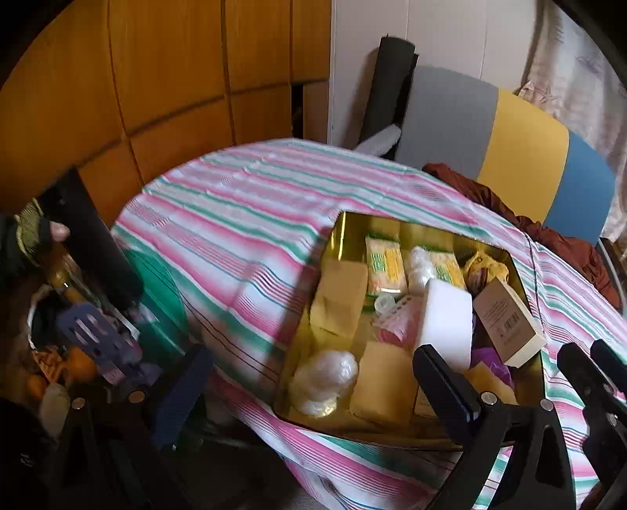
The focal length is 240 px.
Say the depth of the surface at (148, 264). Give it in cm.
32.7 centimeters.
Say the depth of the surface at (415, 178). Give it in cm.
48.1 centimeters.
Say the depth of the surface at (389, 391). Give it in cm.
17.5 centimeters.
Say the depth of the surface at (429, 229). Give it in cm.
30.8 centimeters.
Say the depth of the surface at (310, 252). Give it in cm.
34.1 centimeters.
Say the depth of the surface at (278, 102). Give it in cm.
83.6 centimeters.
